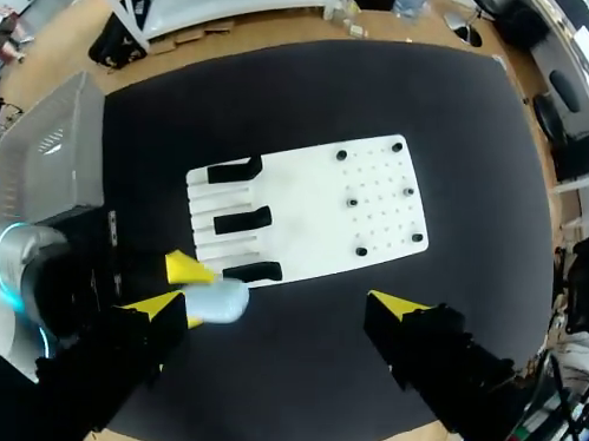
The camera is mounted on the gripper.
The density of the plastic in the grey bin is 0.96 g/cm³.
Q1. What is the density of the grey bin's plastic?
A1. 0.96 g/cm³

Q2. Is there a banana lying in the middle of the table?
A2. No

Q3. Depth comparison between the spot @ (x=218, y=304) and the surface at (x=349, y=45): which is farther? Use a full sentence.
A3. In terms of distance to the camera, between the spot @ (x=218, y=304) and the surface at (x=349, y=45) the larger belongs to the surface at (x=349, y=45).

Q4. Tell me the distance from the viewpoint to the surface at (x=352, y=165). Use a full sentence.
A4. From the lens, the surface at (x=352, y=165) is about 305 millimetres away.

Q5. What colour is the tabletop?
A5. Black

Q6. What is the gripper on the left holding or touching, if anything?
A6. It appears to be holding a pale, whitish-blue object between its yellow fingertips.

